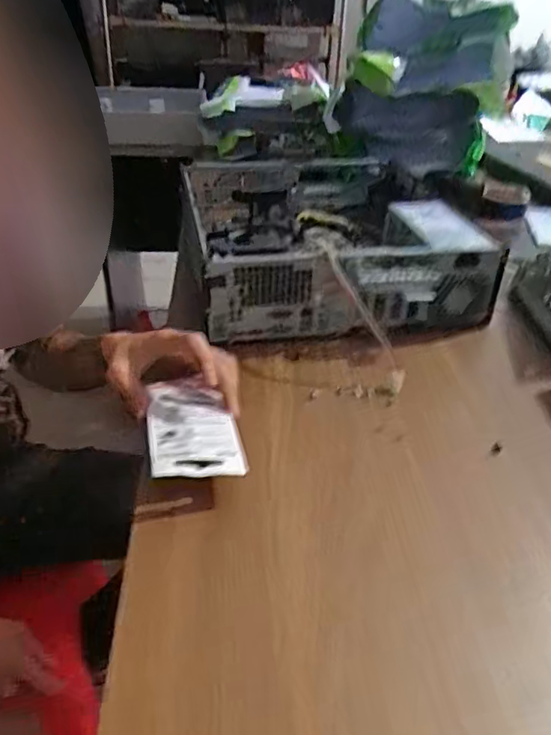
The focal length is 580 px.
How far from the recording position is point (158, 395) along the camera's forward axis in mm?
512

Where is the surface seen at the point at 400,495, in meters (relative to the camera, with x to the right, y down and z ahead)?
(0.101, 0.103, 0.468)

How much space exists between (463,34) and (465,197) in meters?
0.255

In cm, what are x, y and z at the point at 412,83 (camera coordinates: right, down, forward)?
(24.1, -50.2, 102.3)

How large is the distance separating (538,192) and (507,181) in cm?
5.6

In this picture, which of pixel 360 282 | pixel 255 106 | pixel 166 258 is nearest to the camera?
pixel 360 282

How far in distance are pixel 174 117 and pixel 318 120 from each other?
316mm

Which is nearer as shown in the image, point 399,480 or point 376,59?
point 399,480

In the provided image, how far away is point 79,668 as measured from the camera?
65.5 cm

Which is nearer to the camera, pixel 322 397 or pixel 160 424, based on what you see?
pixel 160 424

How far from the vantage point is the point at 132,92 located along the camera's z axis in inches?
59.11

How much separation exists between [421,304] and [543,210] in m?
0.511

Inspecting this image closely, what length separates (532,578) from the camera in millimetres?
410

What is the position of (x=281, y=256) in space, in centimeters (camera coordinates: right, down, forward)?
(0.6, -11.4, 59.4)

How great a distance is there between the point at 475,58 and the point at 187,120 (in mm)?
580

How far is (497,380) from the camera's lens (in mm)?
611

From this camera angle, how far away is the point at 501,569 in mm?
416

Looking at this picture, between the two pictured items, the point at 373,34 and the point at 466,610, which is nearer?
the point at 466,610

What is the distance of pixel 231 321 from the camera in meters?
0.615

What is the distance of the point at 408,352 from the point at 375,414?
0.117 meters

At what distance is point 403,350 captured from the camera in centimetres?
63.2

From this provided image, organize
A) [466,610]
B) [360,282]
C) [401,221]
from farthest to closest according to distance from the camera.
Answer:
[401,221] → [360,282] → [466,610]

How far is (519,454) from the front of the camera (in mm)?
500
